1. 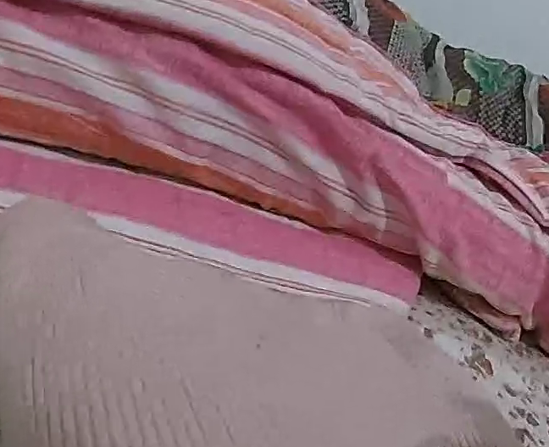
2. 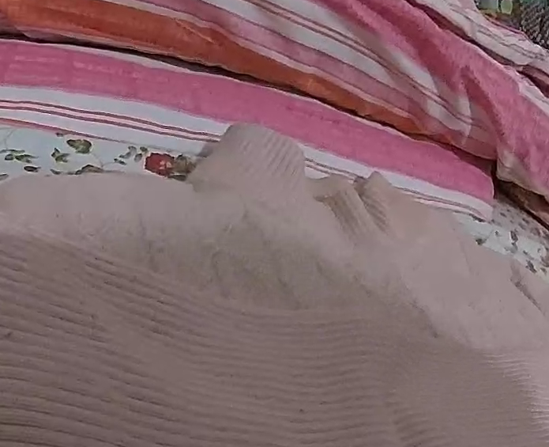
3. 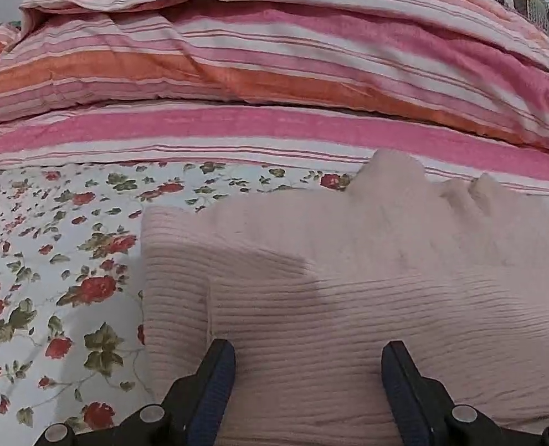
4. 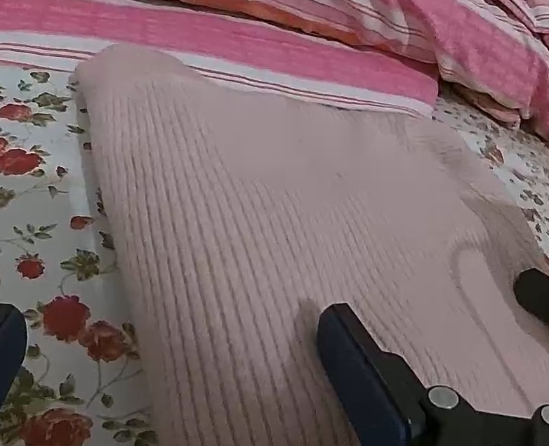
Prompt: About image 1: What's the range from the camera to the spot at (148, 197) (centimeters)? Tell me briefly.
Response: Looks like 37 centimetres.

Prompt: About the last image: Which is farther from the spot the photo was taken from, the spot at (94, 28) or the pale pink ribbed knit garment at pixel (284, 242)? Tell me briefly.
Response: Looks like the spot at (94, 28).

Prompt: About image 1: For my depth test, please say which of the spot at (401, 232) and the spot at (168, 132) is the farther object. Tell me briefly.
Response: The spot at (401, 232) is the farther one.

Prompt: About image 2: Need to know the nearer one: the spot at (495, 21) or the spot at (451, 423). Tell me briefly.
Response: The spot at (451, 423) is closest.

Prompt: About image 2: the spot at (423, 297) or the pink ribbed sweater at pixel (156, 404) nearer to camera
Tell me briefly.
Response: The pink ribbed sweater at pixel (156, 404) is closest.

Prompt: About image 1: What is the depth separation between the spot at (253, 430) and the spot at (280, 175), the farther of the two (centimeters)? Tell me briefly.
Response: Just about 28 centimetres.

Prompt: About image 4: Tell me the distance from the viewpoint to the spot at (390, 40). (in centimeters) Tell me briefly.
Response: 40 centimetres, roughly.

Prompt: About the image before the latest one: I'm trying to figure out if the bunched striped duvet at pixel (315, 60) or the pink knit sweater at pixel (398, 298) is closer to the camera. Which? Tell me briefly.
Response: The pink knit sweater, by the look of it.

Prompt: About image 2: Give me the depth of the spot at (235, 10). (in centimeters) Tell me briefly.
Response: The spot at (235, 10) sits about 32 centimetres away.

